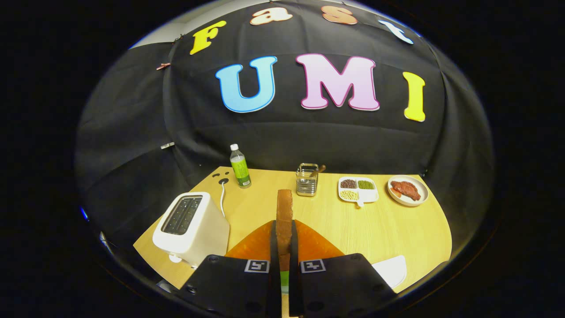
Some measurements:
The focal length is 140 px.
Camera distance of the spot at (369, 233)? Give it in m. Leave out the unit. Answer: 0.317
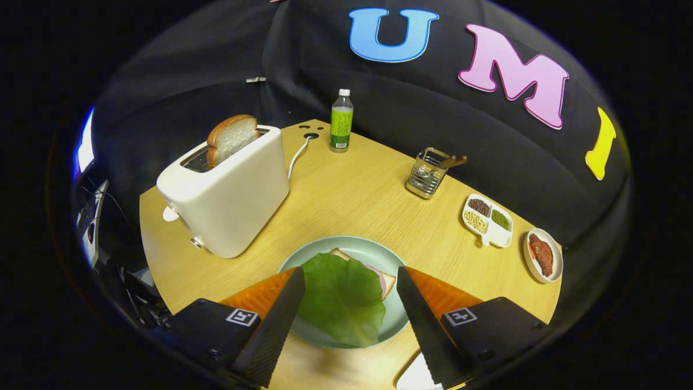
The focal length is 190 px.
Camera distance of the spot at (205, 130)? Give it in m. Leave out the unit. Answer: 0.683
